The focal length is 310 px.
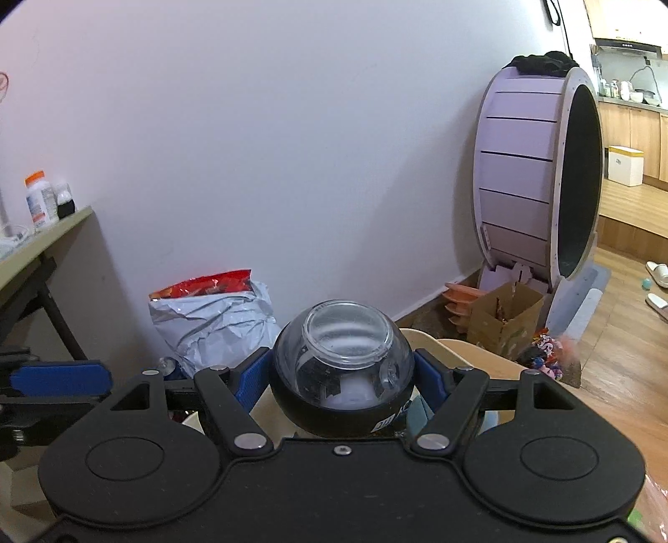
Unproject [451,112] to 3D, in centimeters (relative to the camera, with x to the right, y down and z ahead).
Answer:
(35.2, -53.6, 86.4)

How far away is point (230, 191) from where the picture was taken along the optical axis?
608 mm

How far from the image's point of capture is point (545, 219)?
69.0 centimetres

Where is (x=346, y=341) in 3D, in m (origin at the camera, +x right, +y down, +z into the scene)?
(0.002, 0.025, 0.122)

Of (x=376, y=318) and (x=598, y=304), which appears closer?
(x=376, y=318)

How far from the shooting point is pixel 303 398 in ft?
0.358

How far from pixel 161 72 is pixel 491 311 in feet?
3.213

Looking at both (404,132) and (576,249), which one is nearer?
(404,132)

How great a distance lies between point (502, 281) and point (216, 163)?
951mm

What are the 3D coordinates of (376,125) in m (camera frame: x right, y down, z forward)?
(0.090, -0.399, 0.743)

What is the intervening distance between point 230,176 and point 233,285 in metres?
0.231

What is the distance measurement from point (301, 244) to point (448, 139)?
0.591m

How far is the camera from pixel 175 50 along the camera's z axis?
16.88 inches

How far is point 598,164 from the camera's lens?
945 mm

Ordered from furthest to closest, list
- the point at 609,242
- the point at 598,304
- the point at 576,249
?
the point at 609,242 > the point at 576,249 > the point at 598,304

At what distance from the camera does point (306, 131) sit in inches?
25.68

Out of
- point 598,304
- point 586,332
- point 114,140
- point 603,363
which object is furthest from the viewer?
point 598,304

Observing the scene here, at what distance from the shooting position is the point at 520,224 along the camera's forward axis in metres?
0.777

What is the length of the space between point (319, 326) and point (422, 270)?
94.0 centimetres

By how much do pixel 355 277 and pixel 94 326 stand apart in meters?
0.693

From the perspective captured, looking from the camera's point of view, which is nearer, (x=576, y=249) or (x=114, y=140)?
(x=114, y=140)

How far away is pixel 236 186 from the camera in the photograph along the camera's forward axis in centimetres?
61.2

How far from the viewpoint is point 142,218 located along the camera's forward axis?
1.712ft
